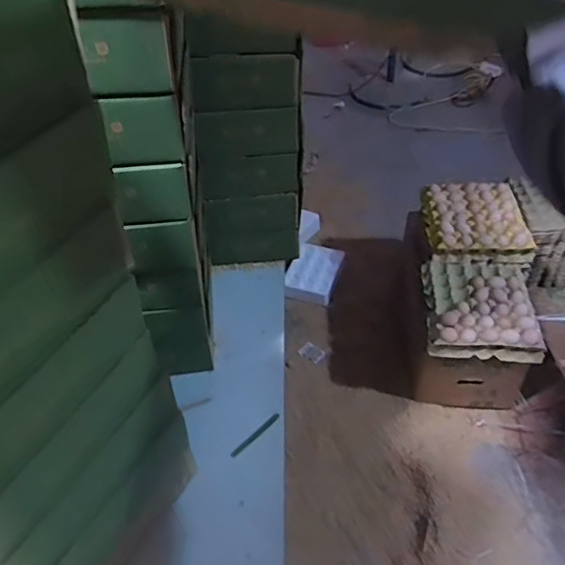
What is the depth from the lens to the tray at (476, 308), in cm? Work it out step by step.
Opposite edges: (426, 326), (540, 326)
Actual size parallel to the image plane ≈ 31.9 cm
Size in the image = 540 − 426 = 114 px
Focal length ≈ 550 px
Depth = focal length × actual size / size in the image = 550 × 31.9 / 114 = 153.9 cm
